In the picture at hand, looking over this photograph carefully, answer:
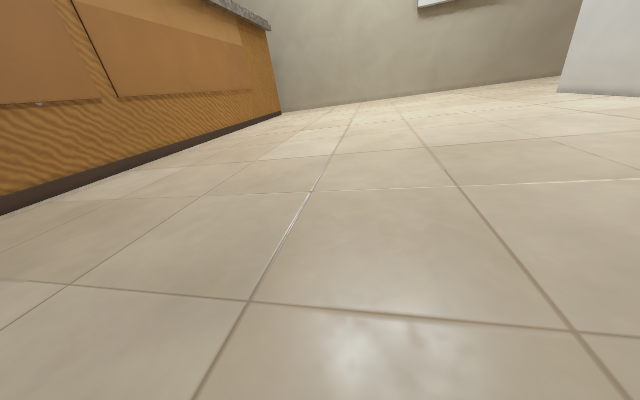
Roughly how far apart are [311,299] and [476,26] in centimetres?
313.6

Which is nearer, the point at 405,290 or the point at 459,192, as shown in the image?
the point at 405,290

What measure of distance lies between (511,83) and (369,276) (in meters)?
2.98

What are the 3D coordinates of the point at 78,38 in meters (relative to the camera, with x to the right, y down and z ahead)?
(-0.946, -0.633, 0.881)

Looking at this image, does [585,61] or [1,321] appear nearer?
[1,321]

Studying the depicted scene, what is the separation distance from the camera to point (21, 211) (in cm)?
69.0

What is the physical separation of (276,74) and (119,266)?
299.9 cm

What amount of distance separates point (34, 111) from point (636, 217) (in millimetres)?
1494

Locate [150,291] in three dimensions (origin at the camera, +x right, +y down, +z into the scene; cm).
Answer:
(-22.4, 12.1, 29.6)

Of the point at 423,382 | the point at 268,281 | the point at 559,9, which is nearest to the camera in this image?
the point at 423,382

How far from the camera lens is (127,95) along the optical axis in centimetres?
104.2

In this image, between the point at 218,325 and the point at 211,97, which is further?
the point at 211,97

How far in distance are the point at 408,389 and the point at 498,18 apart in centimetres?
323.8

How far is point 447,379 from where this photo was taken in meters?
0.17

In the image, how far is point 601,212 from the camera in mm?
313

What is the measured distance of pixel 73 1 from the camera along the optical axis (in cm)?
86.3

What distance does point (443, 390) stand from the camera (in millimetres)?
162

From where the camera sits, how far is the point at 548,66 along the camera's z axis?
226.7 cm

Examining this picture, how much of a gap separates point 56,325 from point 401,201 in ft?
1.67

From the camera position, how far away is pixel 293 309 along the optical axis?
241mm

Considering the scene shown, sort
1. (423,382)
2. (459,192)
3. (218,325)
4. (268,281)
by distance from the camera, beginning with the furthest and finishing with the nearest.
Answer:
(459,192), (268,281), (218,325), (423,382)

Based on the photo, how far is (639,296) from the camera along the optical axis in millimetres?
203

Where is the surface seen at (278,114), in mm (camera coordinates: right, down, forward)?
(-490, -1009, 2652)
